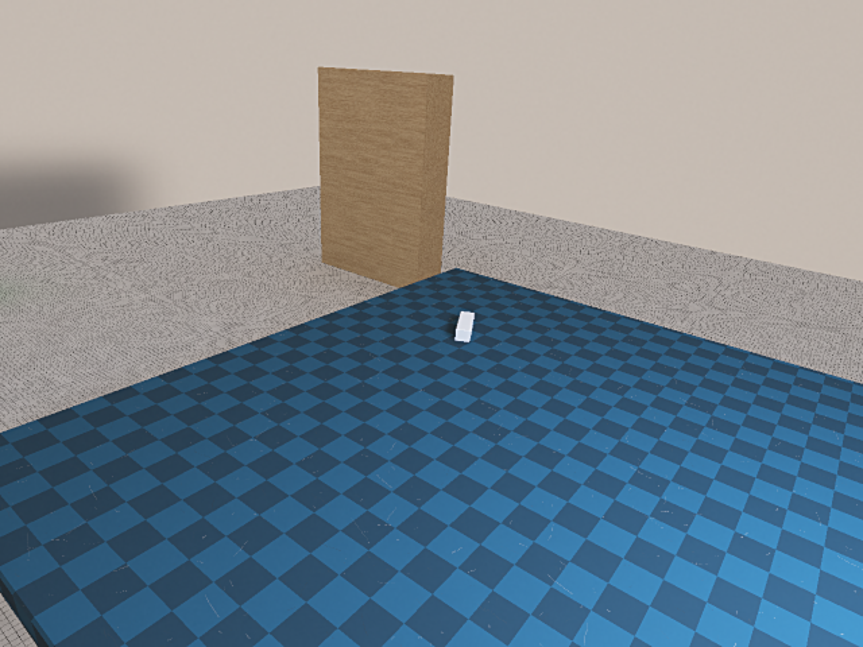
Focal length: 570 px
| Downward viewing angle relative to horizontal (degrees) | 23 deg |
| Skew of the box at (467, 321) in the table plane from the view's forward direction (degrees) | 7 deg |
